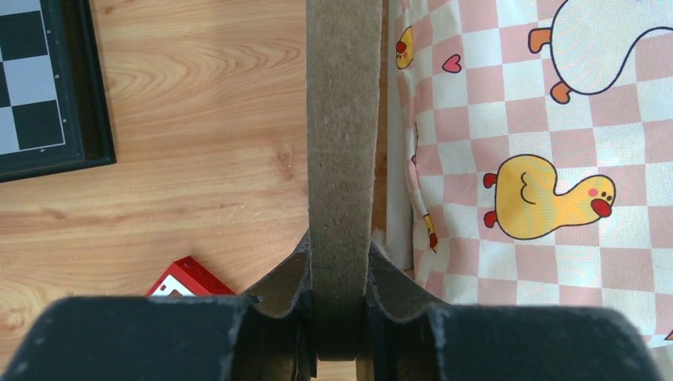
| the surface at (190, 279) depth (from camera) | 0.278 m |
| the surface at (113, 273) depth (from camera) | 0.308 m |
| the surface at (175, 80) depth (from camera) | 0.309 m |
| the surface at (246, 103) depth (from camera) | 0.310 m |
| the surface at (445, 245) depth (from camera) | 0.256 m |
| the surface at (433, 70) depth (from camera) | 0.252 m |
